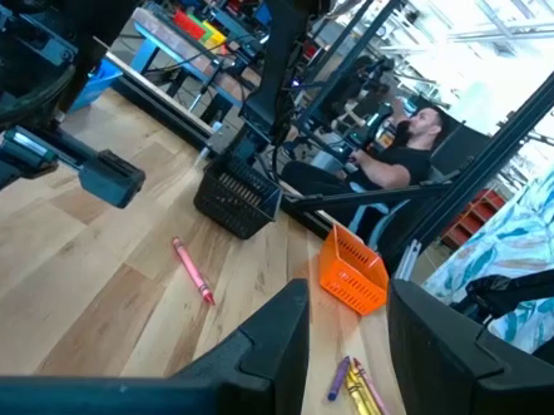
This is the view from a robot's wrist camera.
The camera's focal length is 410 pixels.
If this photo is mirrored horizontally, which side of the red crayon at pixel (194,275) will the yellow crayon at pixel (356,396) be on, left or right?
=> left
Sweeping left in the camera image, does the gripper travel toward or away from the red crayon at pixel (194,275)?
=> toward
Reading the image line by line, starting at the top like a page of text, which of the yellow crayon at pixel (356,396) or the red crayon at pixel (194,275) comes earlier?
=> the red crayon
